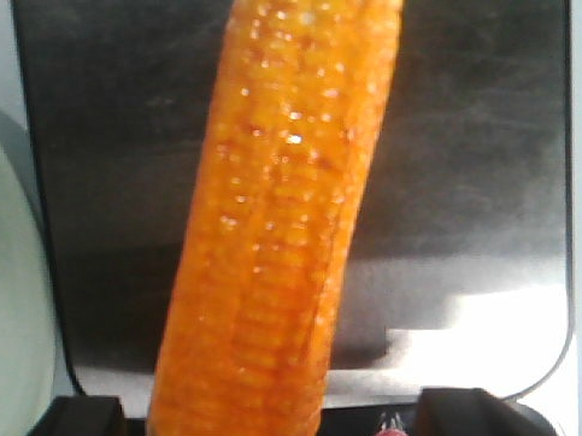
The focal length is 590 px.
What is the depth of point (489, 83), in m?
0.147
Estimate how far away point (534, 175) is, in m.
0.150
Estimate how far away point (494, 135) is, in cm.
14.9
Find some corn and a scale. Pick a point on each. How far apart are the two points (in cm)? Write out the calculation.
Corn: at (305, 66), depth ≈ 11.4 cm
Scale: at (458, 301), depth ≈ 15.7 cm
Gap in the image plane ≈ 6.4 cm
Depth gap = 15.7 − 11.4 = 4.3 cm
Total distance = √(gap in the image plane² + depth gap²) = √(6.4² + 4.3²) = 7.7 cm
